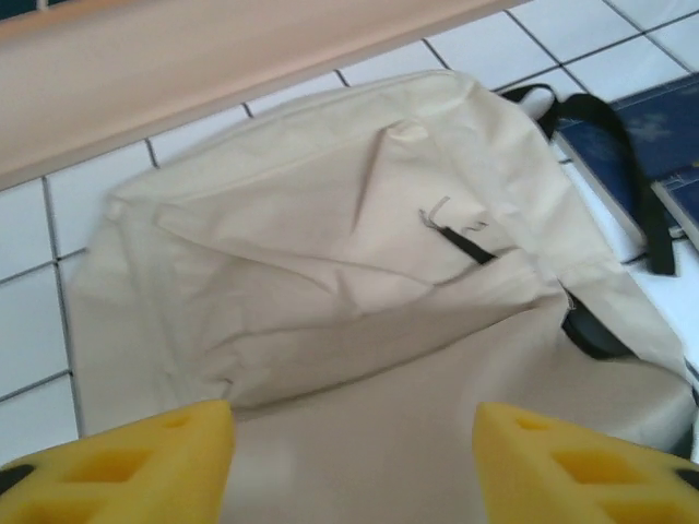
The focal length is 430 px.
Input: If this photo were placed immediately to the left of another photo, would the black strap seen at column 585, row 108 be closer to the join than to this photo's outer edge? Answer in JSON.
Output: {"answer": "yes"}
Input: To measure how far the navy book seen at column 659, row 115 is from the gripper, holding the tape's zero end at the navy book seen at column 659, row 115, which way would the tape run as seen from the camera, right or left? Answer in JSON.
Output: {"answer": "left"}
